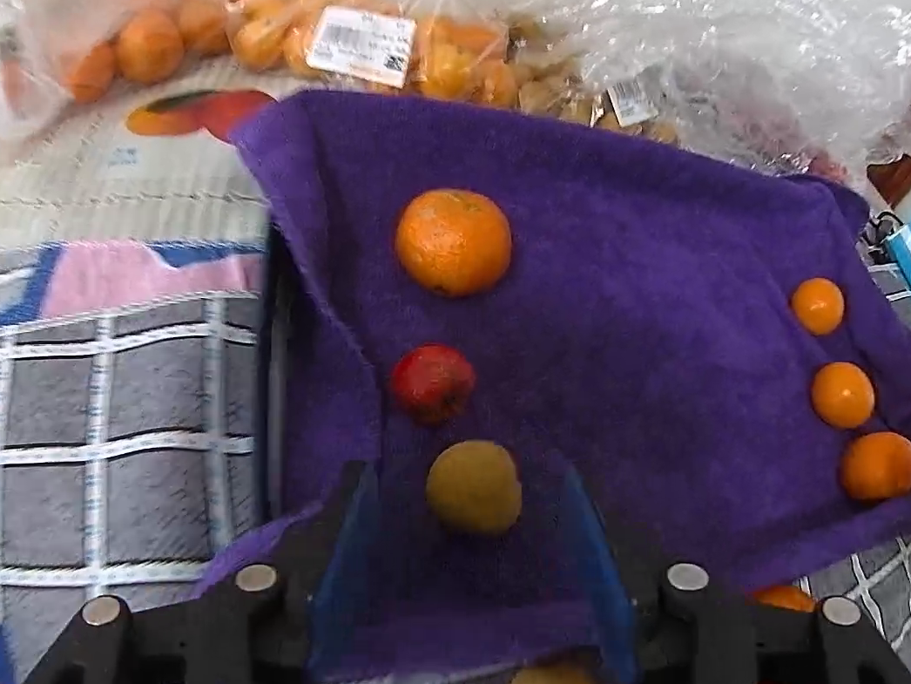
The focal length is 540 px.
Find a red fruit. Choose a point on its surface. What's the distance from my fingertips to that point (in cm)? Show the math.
Where the fingertips would meet: pixel (468, 478), depth: about 13.1 cm
Red fruit: pixel (433, 382), depth: about 15.7 cm
Forward = object depth - fingertip depth = 15.7 - 13.1 = 2.6 cm
Right of the fingertips: about -1.0 cm
Down from the fingertips: about -2.2 cm
Straight-line distance = sqrt(forward^2 + right^2 + down^2) = sqrt(2.6^2 + (-1.0)^2 + (-2.2)^2) = 3.5 cm
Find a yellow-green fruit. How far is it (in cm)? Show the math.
Position in the image: (474, 486)
Opposite edges: (425, 487), (521, 487)
Size in pixels = 521 - 425 = 96 px
True size: about 2.7 cm
Depth = focal length * true size / size in pixels = 540 * 2.7 / 96 = 15.2 cm
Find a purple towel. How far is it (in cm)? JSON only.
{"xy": [637, 258], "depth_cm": 24.5}
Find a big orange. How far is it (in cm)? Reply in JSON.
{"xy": [452, 242], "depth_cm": 18.0}
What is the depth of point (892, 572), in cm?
18.7
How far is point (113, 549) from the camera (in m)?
0.118
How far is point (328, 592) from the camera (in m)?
0.075
